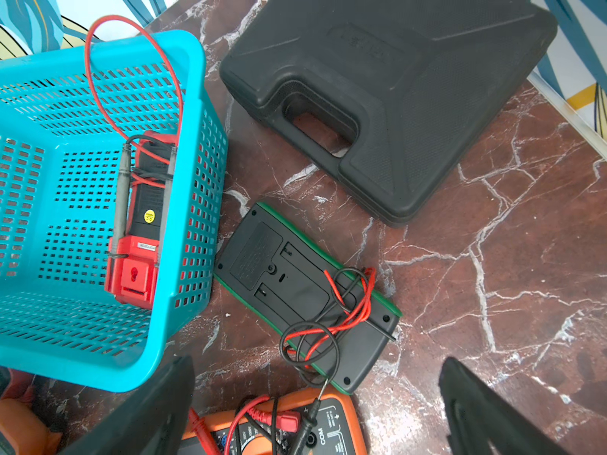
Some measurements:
Would tapping the black carrying case at (x=405, y=71) from the right move it closer to the middle of the image? yes
Which side of centre would the teal basket at (x=38, y=319) appear on in a copy of this photo wrongly mirrored left-to-right once, right or left? right
